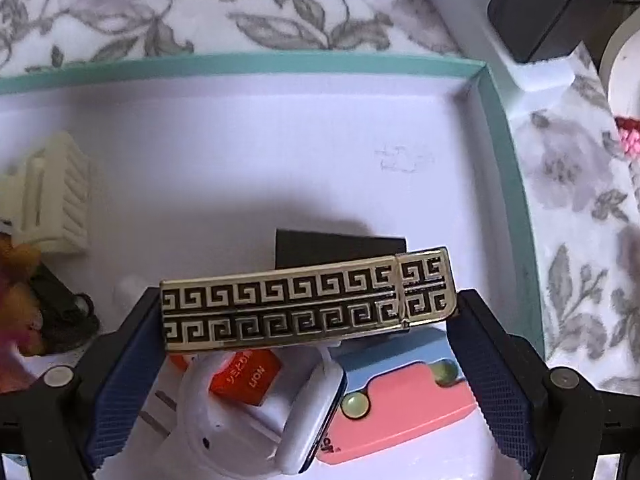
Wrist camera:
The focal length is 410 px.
The gold patterned bar has a width of 19 millimeters.
For the black adapter versus the gold patterned bar, closer to the camera is the gold patterned bar.
The estimated distance from the gold patterned bar near x=390, y=293 to the black adapter near x=547, y=2 is 150 millimeters.
